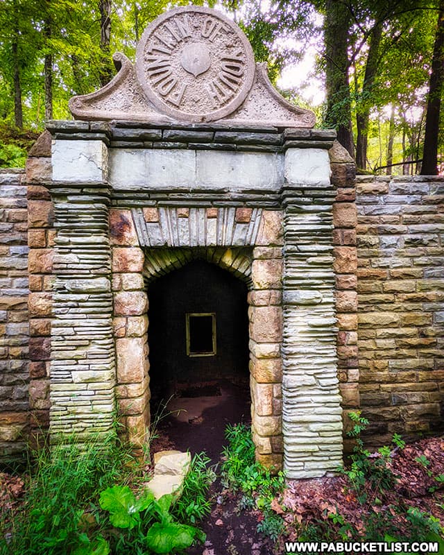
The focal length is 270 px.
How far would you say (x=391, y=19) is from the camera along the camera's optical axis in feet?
15.8

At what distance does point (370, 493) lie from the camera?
105 inches

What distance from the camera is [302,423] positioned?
2709mm

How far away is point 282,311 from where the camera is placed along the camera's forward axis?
2.84 metres

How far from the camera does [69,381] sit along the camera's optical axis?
2547mm

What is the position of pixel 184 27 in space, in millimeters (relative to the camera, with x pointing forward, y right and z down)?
(2670, -366, -2463)

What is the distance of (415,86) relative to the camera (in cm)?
472

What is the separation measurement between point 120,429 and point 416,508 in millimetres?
2864

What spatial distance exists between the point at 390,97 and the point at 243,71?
3.58 meters

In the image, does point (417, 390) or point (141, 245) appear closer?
point (141, 245)

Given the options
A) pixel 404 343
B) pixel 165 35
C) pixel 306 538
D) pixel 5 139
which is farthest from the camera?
pixel 5 139

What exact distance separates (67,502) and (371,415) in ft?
10.7

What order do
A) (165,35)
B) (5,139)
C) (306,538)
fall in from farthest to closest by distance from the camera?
(5,139) > (165,35) > (306,538)

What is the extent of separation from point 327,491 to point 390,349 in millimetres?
1741

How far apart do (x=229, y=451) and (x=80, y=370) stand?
2.04 m

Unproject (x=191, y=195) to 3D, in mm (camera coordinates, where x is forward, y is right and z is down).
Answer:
(2703, -301, -813)

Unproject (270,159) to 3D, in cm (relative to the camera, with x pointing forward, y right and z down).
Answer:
(281, 51, -122)

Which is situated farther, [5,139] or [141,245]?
[5,139]

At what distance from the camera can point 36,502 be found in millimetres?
2240

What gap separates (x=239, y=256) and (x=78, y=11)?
7364mm

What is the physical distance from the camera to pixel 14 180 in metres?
2.93

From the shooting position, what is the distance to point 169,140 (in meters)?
2.68

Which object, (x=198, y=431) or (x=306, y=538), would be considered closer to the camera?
(x=306, y=538)
